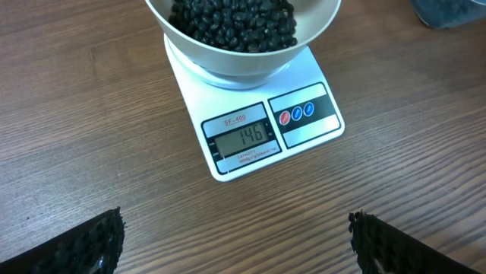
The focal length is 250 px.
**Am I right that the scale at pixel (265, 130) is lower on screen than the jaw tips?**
no

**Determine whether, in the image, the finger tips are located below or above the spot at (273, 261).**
above

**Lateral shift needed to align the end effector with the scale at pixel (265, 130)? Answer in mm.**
22 right

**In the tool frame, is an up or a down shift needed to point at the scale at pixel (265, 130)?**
down

